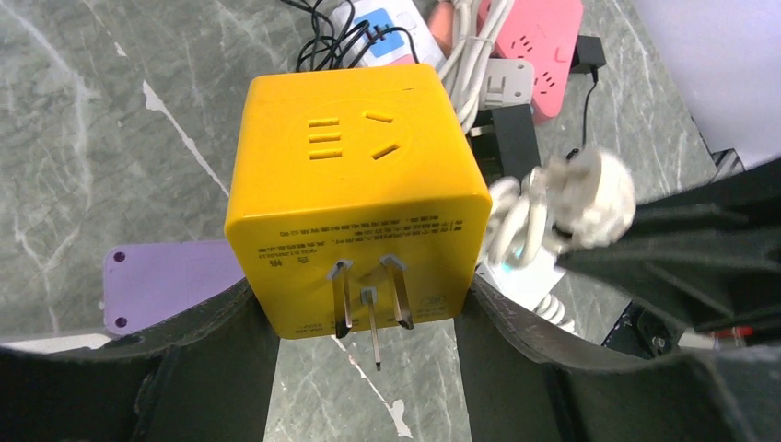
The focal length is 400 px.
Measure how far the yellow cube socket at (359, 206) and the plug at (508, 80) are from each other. 32.4 centimeters
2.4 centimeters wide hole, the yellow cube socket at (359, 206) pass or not no
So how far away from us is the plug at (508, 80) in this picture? 35.9 centimeters
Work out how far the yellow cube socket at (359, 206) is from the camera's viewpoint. 8.3 centimeters
